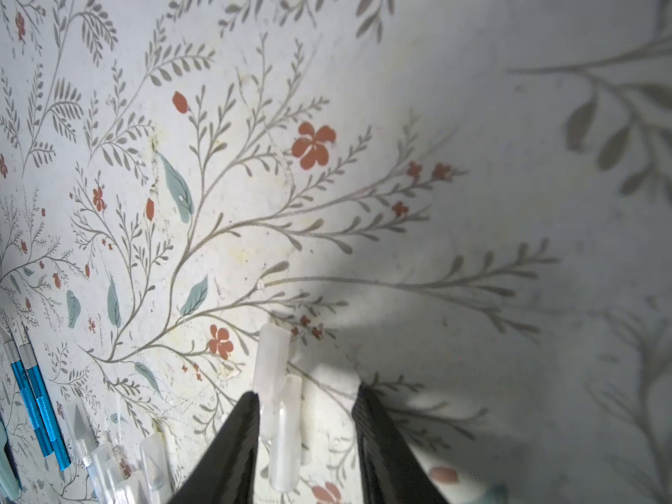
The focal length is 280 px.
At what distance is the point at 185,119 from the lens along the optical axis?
10.9 centimetres

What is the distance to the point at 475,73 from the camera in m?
0.068

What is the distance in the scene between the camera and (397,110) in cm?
7.7

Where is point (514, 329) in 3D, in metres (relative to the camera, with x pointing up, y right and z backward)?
(-0.018, 0.044, -0.075)

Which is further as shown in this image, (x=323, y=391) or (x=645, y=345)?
(x=323, y=391)

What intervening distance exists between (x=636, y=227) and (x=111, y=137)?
0.633ft

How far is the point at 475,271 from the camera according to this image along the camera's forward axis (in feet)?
0.251

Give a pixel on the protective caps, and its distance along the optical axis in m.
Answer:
(270,362), 0.105 m

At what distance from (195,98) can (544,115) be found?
0.111m

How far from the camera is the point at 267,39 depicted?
0.289ft

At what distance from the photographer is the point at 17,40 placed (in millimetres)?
156

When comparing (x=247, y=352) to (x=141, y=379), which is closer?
(x=247, y=352)

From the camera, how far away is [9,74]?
16.8 centimetres

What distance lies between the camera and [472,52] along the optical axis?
0.068 m

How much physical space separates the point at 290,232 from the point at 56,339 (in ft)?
0.820

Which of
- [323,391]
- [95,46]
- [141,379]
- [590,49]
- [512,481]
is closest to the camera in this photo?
[590,49]

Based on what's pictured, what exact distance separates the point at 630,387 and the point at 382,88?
8.6 centimetres

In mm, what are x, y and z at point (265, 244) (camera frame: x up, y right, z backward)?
(3, -27, -103)
